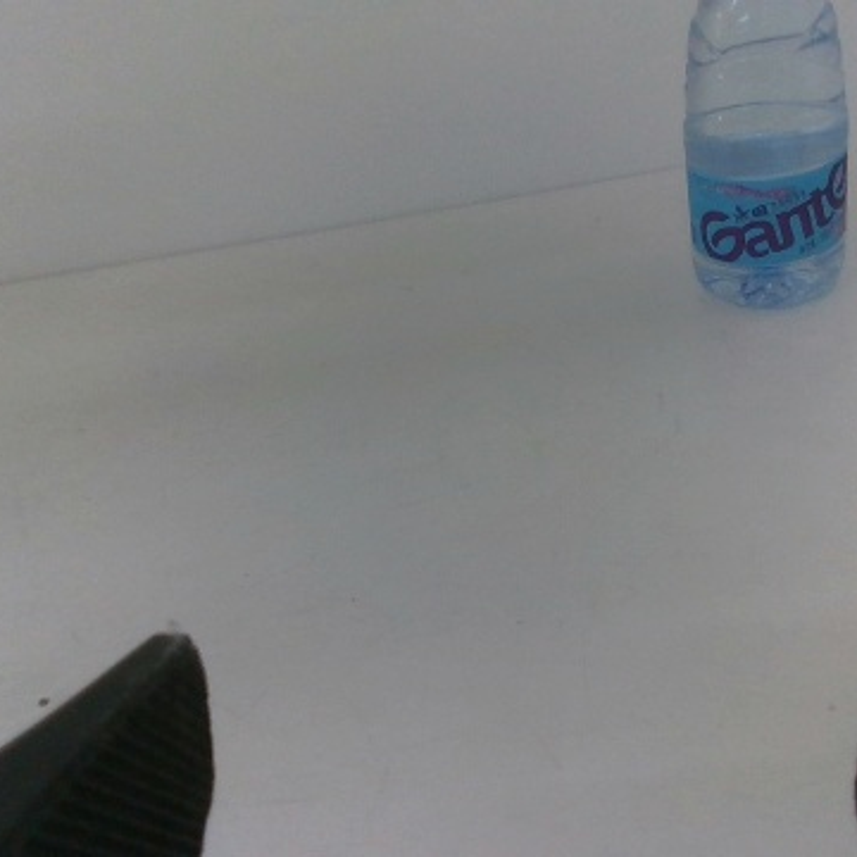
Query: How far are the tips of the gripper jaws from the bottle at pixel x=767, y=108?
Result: 35.3 centimeters
